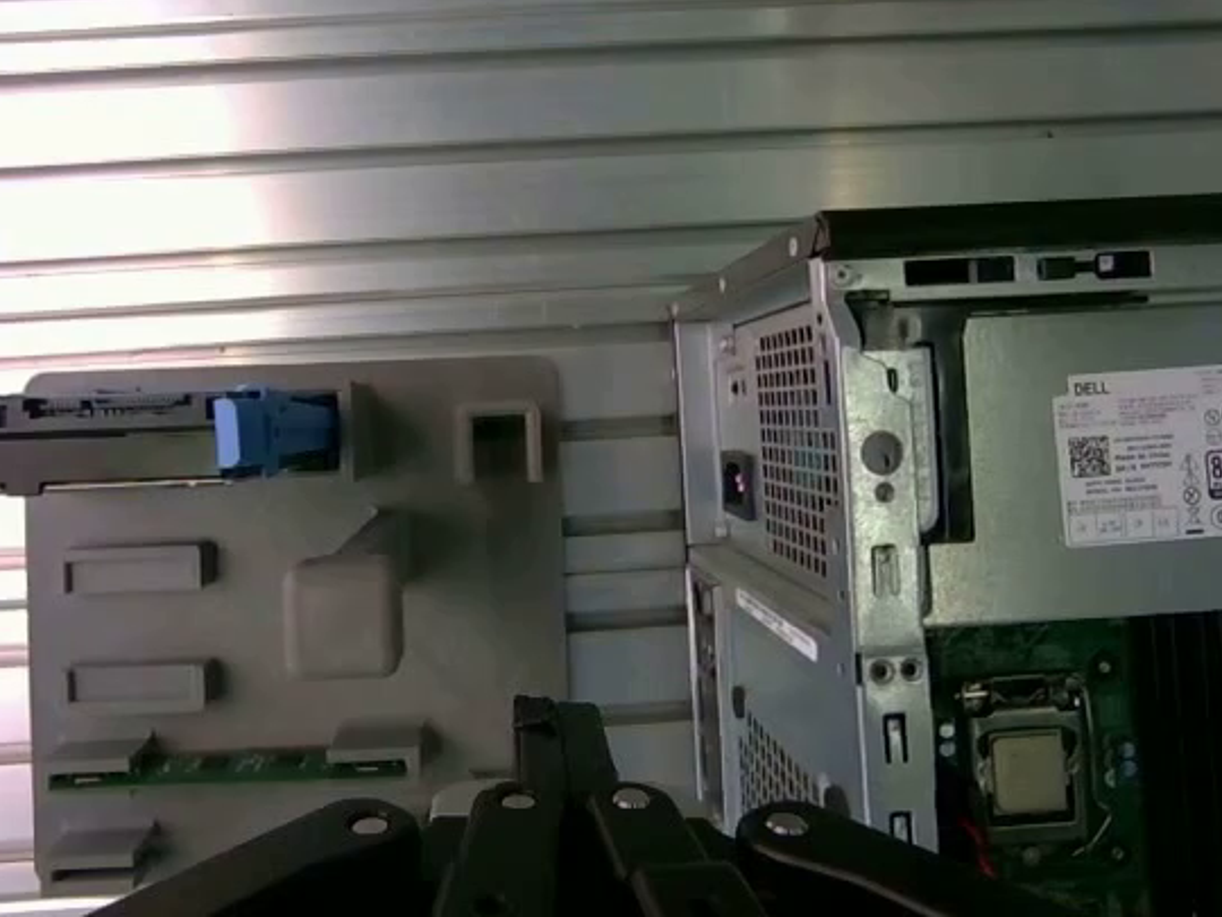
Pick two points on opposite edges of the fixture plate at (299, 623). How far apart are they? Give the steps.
Physical span ≈ 21.5 cm
Edge pixels: (31, 634), (565, 616)
Span in pixels = √((565 - 31)² + (634 - 616)²) = 534 px
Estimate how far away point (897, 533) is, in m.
0.20
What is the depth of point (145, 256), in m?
0.37
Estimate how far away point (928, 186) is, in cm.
38.2
